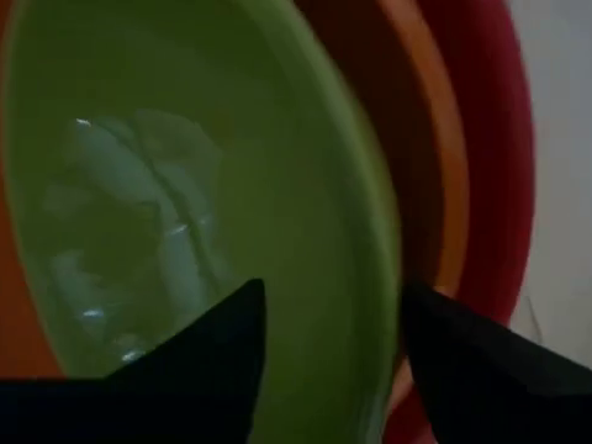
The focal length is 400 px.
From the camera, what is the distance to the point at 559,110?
0.658 feet

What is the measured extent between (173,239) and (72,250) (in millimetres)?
44

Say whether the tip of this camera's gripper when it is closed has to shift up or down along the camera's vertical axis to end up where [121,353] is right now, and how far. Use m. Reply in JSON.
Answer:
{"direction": "down", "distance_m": 0.032}

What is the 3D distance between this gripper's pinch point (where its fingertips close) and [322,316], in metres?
0.009

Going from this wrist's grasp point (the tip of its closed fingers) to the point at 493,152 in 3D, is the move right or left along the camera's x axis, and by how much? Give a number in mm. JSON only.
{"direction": "right", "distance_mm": 40}

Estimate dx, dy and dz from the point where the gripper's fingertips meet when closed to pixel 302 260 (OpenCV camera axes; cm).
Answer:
(-0.9, -0.8, 0.9)

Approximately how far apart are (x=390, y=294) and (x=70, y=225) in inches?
4.94

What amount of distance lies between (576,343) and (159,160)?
0.818 feet

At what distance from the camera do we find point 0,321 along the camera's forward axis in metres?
0.157

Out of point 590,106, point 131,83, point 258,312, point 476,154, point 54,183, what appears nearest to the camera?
point 258,312

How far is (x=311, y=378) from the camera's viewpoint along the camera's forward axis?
4.41 inches

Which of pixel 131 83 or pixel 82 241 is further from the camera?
pixel 82 241

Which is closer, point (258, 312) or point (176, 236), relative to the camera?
point (258, 312)

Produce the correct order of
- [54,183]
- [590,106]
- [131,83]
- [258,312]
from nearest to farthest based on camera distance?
[258,312], [131,83], [54,183], [590,106]

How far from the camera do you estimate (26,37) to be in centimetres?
12.9

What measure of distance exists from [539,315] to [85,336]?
23.6 centimetres

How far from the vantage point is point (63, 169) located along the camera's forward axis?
15.0 centimetres

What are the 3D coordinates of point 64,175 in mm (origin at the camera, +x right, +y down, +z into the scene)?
(-87, -17, 150)

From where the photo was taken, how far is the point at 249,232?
0.428 feet

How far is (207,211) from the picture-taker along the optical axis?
13.9 cm

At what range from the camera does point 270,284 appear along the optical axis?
0.125 m

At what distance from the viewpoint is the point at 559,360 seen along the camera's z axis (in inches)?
2.48

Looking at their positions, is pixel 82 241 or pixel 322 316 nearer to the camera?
pixel 322 316

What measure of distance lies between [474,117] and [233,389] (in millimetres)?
86

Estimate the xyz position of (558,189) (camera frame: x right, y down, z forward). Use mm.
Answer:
(139, -17, 211)

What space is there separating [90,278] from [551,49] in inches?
9.18

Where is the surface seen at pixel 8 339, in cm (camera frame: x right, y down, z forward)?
(-11.5, 4.7, 15.8)
